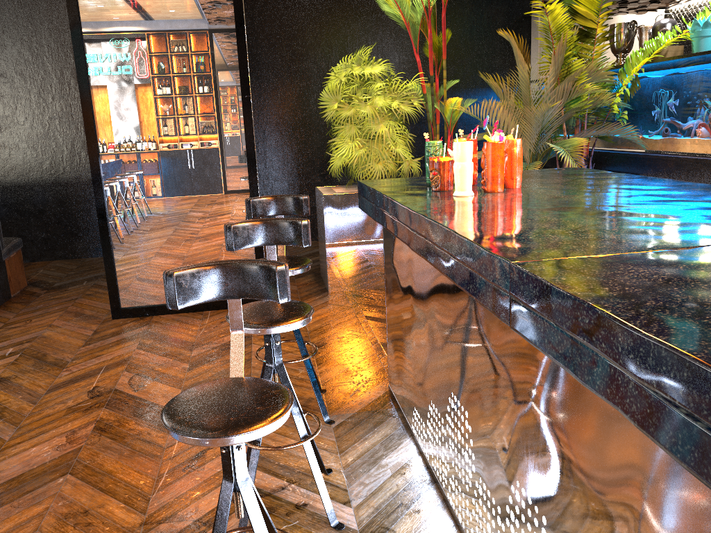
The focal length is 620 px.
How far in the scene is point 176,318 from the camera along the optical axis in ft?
16.2

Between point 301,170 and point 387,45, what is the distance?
184 cm

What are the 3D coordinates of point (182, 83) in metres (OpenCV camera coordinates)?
(-1.32, -1.39, 4.69)

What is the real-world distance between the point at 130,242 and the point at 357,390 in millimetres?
2468

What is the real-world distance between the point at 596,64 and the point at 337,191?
2.73 metres

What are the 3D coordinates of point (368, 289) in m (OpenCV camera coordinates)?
(0.11, 0.20, 5.51)

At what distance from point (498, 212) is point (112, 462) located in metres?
2.09

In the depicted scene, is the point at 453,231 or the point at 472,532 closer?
the point at 453,231

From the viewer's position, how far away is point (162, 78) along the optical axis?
15.3ft

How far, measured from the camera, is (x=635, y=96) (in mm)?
5717

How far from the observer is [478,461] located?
196 centimetres

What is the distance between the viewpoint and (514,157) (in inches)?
97.8

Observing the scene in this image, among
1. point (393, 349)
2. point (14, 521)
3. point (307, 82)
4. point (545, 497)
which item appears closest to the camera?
point (545, 497)

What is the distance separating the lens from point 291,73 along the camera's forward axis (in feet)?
24.3

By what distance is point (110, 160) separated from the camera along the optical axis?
15.5 ft

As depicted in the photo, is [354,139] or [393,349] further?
[354,139]

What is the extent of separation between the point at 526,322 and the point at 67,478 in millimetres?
2334

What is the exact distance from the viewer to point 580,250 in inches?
53.2

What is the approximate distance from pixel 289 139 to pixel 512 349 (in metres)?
6.36

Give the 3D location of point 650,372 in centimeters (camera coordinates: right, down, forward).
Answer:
(39, 14, 82)

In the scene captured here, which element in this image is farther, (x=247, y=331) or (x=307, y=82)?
(x=307, y=82)

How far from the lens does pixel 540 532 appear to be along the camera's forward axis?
4.98 ft

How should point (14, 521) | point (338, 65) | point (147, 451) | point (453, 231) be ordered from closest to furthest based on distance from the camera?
point (453, 231)
point (14, 521)
point (147, 451)
point (338, 65)
